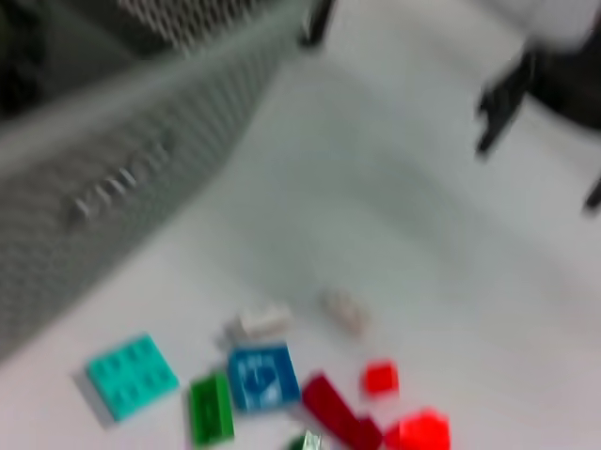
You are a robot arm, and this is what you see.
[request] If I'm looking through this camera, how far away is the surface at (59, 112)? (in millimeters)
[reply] 147 mm
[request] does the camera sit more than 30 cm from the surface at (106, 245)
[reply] nope
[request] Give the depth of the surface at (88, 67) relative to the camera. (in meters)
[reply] 0.387 m
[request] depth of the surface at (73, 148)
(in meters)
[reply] 0.166 m
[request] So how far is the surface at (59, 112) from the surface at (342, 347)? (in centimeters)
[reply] 23.1 cm
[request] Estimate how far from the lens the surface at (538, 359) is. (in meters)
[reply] 0.399 m
